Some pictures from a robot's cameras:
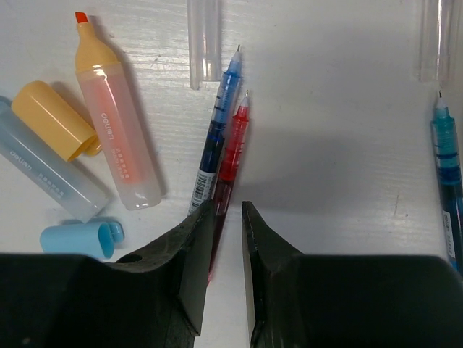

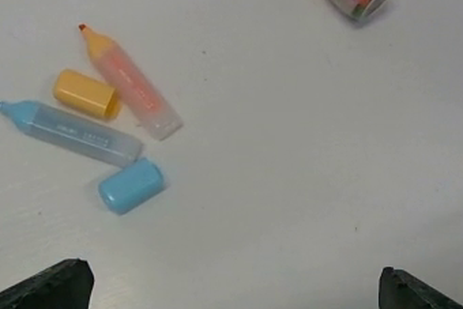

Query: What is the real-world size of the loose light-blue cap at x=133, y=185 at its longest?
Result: ~4.3 cm.
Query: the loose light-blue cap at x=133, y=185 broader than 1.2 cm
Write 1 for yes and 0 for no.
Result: 1
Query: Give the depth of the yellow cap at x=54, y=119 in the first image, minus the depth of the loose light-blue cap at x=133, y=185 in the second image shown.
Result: -21.8 cm.
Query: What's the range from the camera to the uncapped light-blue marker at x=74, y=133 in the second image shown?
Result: ~36.5 cm.
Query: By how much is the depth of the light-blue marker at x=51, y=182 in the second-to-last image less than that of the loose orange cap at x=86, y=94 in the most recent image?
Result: 21.1 cm.
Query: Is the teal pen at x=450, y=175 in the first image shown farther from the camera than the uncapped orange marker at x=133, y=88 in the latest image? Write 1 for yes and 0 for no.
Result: 0
